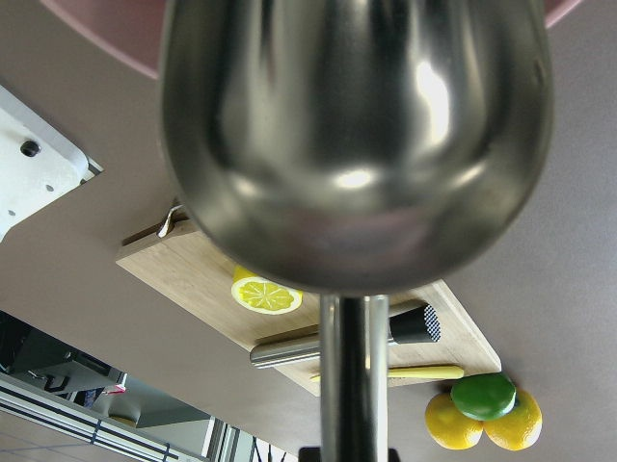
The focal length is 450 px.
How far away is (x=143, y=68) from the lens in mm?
153

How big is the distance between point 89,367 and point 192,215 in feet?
5.48

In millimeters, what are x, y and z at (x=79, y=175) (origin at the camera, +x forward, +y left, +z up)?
(324, 167, 39)

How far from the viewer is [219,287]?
1.332 feet

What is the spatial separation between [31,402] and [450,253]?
1229 mm

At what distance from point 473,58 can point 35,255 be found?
45.8cm

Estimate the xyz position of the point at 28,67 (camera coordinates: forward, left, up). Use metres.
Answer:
(0.272, 0.172, 0.099)

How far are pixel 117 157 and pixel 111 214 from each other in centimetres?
6.9

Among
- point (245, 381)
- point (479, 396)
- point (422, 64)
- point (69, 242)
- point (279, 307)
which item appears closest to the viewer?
point (422, 64)

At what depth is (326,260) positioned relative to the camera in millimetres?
102

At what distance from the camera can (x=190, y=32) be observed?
0.10 m

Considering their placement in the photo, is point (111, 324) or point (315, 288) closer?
point (315, 288)

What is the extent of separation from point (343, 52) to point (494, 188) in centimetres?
4.6

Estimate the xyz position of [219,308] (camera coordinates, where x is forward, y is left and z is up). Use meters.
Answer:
(0.436, 0.088, -0.077)

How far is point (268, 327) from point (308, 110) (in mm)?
387

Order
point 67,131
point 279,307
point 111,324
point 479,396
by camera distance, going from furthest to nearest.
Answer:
1. point 111,324
2. point 479,396
3. point 279,307
4. point 67,131

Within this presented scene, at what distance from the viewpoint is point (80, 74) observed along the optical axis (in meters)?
0.27

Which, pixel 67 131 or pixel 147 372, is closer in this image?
pixel 67 131

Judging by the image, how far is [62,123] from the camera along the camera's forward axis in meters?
0.30

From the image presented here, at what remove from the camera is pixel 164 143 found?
0.11m

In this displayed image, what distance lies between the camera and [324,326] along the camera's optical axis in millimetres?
108

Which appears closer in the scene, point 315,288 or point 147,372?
point 315,288

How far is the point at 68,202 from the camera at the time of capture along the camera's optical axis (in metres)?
0.36
